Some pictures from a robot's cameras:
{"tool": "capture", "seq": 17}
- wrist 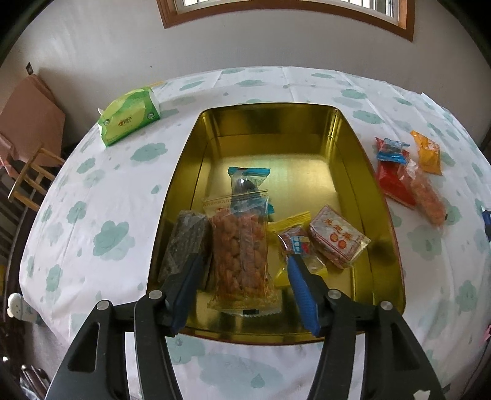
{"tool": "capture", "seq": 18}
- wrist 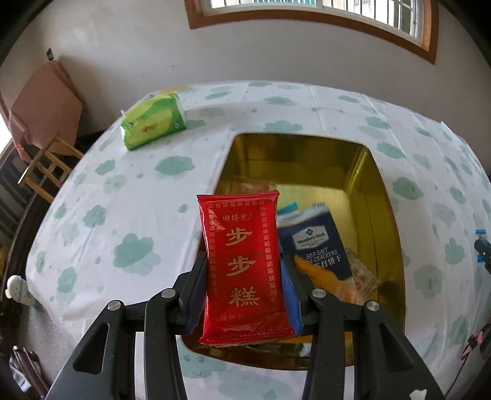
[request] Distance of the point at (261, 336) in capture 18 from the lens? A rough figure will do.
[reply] 9 centimeters
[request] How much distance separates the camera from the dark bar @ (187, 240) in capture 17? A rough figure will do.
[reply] 14 centimeters
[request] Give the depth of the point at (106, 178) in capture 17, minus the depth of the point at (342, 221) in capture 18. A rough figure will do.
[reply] 5 centimeters
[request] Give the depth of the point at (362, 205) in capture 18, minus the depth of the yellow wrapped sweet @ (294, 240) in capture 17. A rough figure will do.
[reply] 7 centimeters
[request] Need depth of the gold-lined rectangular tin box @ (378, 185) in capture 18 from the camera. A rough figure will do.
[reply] 17 centimeters
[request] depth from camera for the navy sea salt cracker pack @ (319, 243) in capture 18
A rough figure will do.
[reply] 14 centimeters
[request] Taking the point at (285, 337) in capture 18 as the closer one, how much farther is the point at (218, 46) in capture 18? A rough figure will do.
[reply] 74 centimeters
